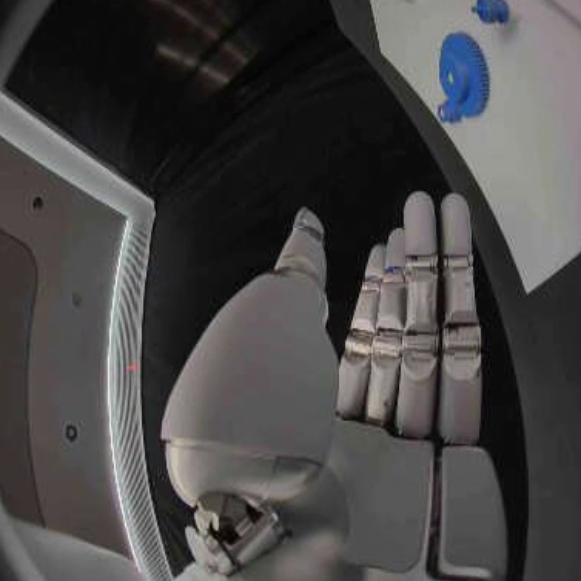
The scene depth at pixel (219, 91) is 1.3 m.
The distance from the camera to pixel (176, 235) is 1.5 m.
A straight line from pixel (219, 91) to pixel (176, 235) would be 0.9 m long.
Between pixel (177, 159) and pixel (164, 250), the distance is 0.7 m.
